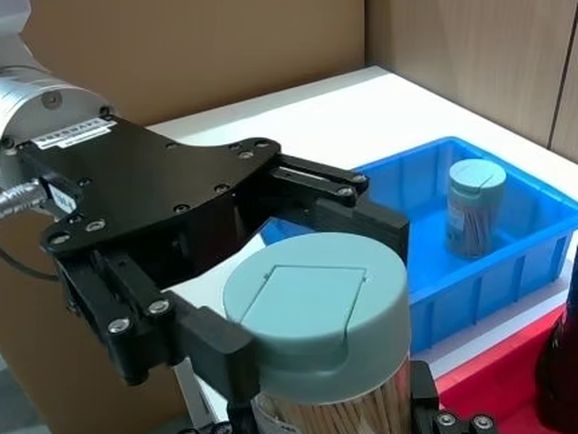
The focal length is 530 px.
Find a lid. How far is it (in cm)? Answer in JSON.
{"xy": [319, 299], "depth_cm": 12.1}
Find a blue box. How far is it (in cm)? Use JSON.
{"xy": [457, 290], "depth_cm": 38.8}
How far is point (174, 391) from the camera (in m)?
1.04
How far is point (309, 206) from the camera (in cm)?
18.1
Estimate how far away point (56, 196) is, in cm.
19.3
